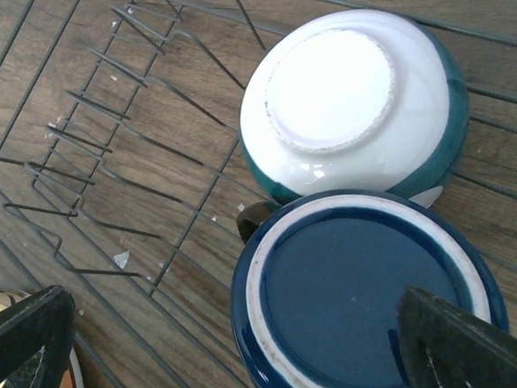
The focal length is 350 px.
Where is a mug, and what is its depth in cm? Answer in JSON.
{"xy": [330, 260], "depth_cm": 11.7}
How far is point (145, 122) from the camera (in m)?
0.297
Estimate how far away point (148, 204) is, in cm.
27.9
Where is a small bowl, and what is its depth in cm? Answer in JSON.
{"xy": [355, 102], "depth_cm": 14.0}
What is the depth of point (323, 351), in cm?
10.3
